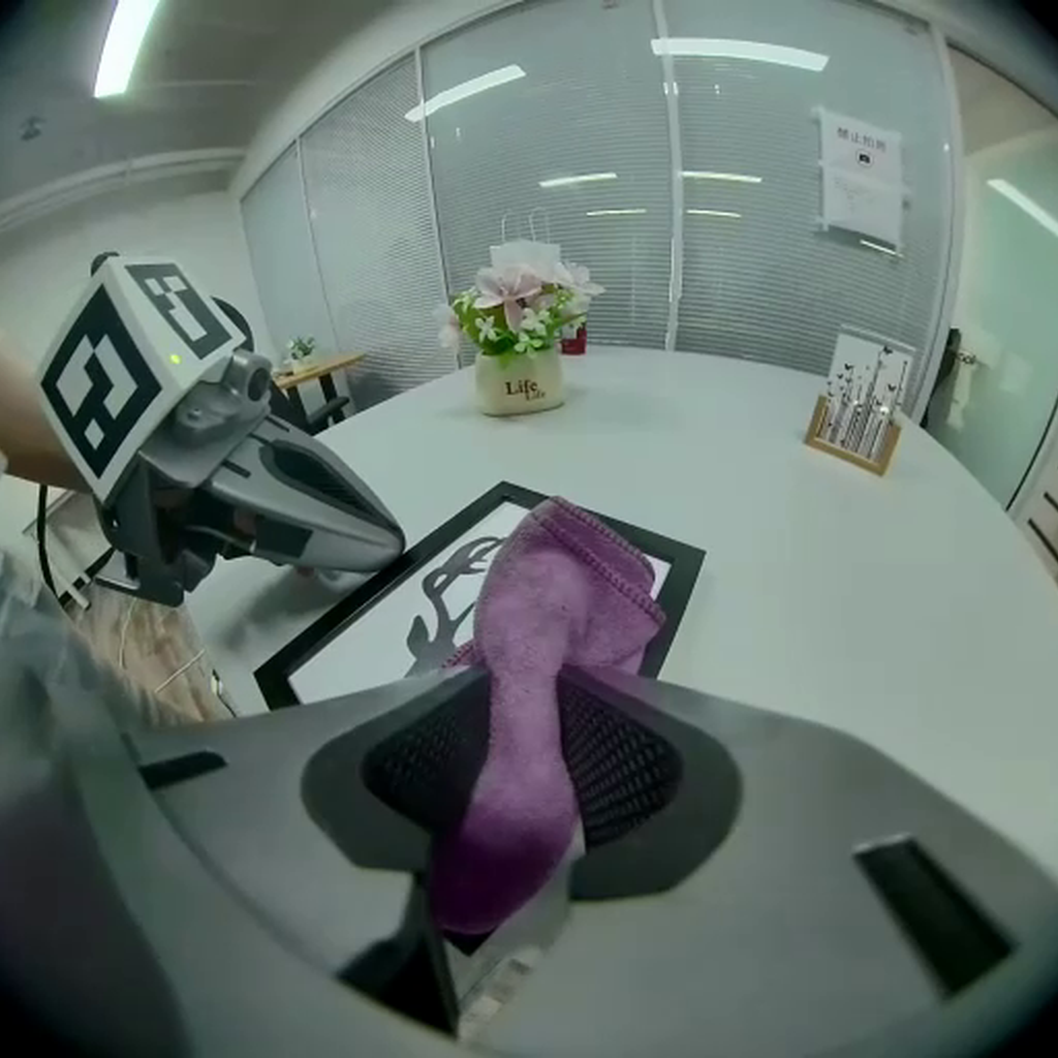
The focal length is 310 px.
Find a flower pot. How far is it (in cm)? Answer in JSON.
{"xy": [517, 383], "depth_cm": 37.4}
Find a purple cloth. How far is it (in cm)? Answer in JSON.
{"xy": [565, 596], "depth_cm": 11.9}
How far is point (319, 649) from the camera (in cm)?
13.7
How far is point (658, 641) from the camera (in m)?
0.129
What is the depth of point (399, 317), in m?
1.619
